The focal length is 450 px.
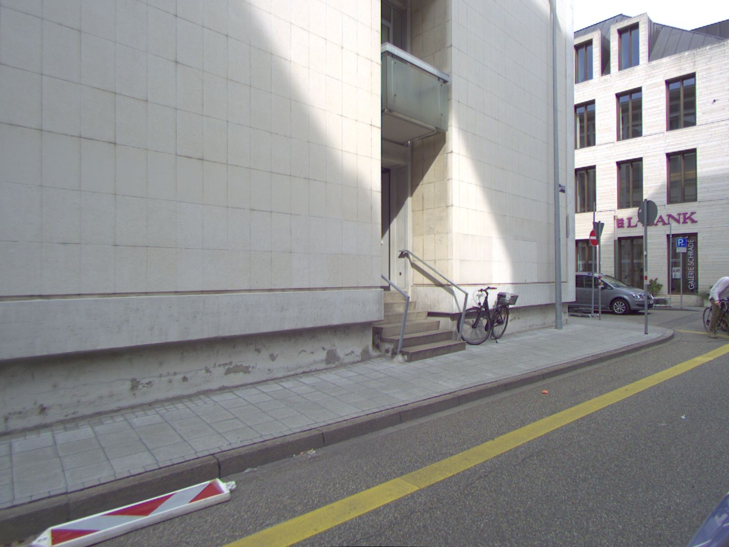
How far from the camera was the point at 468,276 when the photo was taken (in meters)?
9.05

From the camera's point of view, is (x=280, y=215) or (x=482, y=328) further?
(x=482, y=328)

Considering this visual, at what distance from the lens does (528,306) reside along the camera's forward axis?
11.0 metres

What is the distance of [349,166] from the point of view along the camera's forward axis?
6864 mm

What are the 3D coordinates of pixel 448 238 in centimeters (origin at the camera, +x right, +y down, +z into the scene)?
(165, -67, 884)

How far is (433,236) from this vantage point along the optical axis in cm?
909

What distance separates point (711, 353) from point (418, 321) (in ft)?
18.3

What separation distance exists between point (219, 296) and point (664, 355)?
25.9 feet

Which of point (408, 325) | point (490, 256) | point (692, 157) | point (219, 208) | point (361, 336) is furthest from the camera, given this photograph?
point (692, 157)

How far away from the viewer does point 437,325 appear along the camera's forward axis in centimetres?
863

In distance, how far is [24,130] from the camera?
4.23 metres

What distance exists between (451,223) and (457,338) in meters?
2.15

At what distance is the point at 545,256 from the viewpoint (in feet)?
37.4

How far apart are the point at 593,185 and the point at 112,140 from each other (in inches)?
1172

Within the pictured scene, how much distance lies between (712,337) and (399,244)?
757cm

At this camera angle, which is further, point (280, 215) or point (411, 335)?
point (411, 335)

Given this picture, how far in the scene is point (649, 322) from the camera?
13.4m

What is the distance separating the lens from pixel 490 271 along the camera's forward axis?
9600 millimetres

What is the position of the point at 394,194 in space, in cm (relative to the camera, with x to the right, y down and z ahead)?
(66, -164, 977)

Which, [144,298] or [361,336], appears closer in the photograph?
[144,298]

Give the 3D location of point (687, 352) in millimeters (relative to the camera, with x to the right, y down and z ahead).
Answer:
(6227, 1463, 8520)

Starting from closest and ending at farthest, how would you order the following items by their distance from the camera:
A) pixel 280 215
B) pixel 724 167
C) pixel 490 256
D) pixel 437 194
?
pixel 280 215 < pixel 437 194 < pixel 490 256 < pixel 724 167

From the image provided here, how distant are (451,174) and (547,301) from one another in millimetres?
4727
